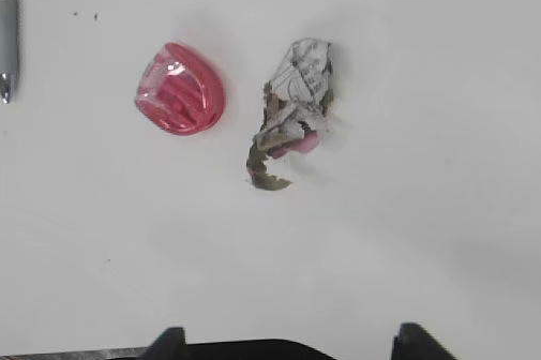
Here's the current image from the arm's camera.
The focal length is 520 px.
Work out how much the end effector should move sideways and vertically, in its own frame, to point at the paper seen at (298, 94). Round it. The sideways and vertical offset from the gripper's axis to the paper seen at (298, 94) is 0.01 m to the right and 0.03 m up.
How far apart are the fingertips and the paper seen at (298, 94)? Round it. The fingertips are 0.15 m from the paper seen at (298, 94).
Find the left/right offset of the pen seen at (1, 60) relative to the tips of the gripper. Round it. Probably 0.15 m to the left.
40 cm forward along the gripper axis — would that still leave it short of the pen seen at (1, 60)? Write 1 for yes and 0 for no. 0
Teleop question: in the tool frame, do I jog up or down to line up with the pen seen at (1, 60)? To aim directly at the pen seen at (1, 60), the end effector must shift, in its own frame, up.
